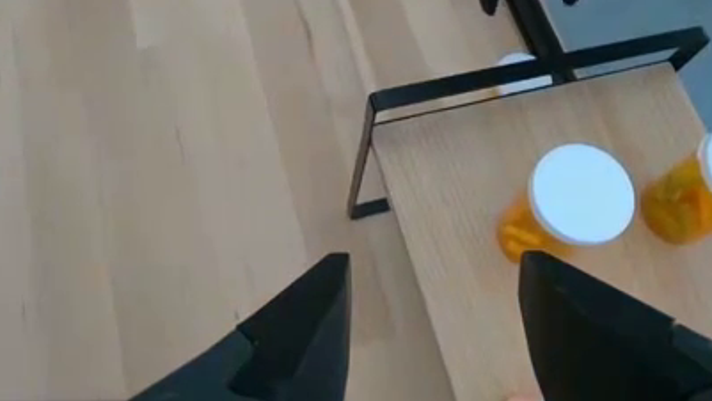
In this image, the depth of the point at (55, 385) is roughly 0.394 m.
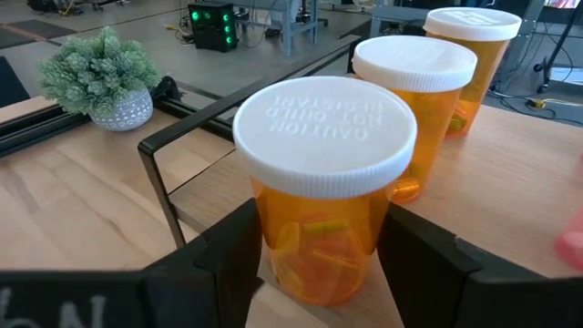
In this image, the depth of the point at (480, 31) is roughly 0.150 m.
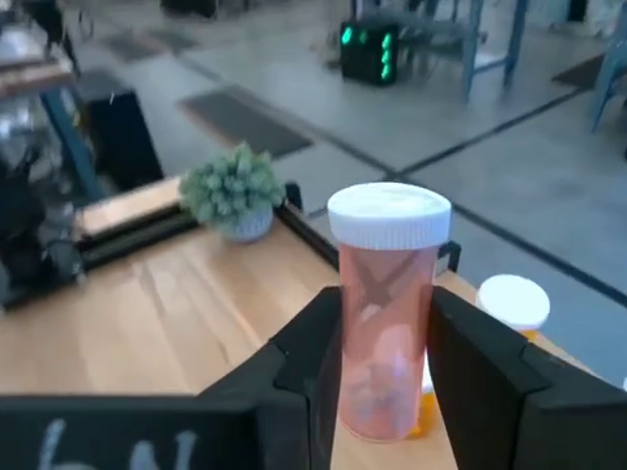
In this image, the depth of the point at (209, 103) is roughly 3.490 m.
